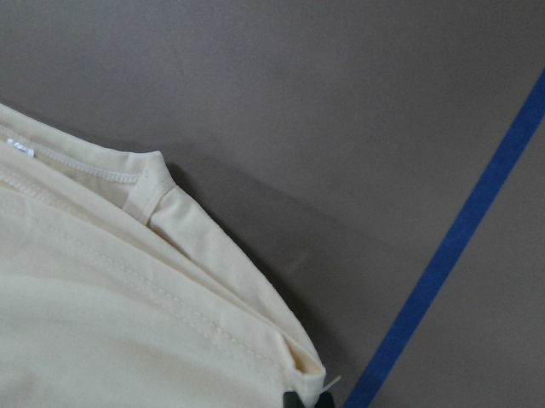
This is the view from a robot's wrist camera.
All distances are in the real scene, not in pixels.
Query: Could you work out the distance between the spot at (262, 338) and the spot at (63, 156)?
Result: about 14.3 cm
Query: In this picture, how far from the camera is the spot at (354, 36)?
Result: about 18.5 cm
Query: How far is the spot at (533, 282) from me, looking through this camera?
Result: about 17.4 cm
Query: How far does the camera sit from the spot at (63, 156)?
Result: about 21.2 cm
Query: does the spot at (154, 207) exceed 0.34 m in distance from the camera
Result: no
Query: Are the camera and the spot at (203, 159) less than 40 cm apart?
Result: yes
